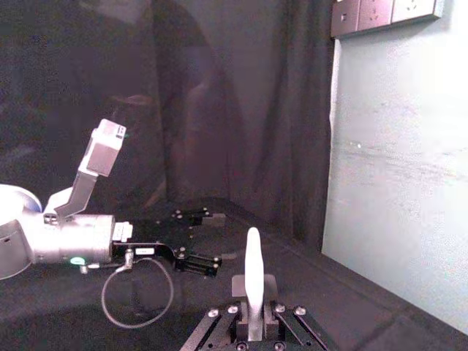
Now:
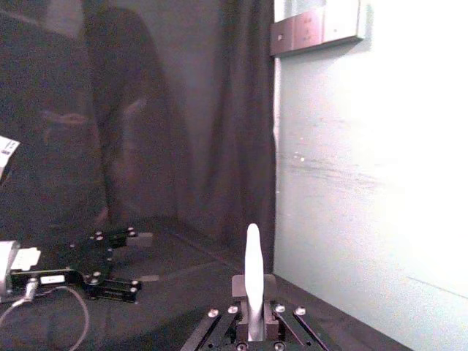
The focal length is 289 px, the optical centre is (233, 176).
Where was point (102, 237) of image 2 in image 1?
[181, 215]
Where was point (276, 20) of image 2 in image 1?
[340, 0]
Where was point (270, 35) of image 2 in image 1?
[332, 15]
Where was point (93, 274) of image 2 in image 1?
[180, 249]
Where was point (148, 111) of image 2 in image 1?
[206, 95]
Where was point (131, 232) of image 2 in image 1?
[206, 213]
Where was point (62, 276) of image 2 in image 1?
[152, 249]
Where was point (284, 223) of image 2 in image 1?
[335, 209]
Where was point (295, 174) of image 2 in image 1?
[350, 160]
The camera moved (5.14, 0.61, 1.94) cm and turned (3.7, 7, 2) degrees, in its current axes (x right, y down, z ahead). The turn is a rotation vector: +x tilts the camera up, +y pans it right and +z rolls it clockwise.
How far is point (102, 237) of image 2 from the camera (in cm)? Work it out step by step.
Match in image 1: (181, 215)
Lens distortion: small
Corrected for the turn = (181, 215) rotated by (-3.7, -7, -2) degrees = (145, 238)
Disparity in x = 145 - 102 = 43 px
Pixels from centre = 145 - 233 = -88 px
Depth = (focal length * move right - pixels from centre * move ahead) / disparity = (289 * 5.14 - (-88) * 1.94) / 43 = (1485.46 - (-170.72)) / 43 = 1656.18 / 43 = 38.5 cm
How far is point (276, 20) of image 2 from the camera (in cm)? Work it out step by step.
Match in image 1: (340, 0)
Lens distortion: small
Corrected for the turn = (340, 0) rotated by (-3.7, -7, -2) degrees = (293, 27)
Disparity in x = 293 - 276 = 17 px
Pixels from centre = 293 - 233 = 60 px
Depth = (focal length * move right - pixels from centre * move ahead) / disparity = (289 * 5.14 - 60 * 1.94) / 17 = (1485.46 - 116.4) / 17 = 1369.06 / 17 = 80.5 cm
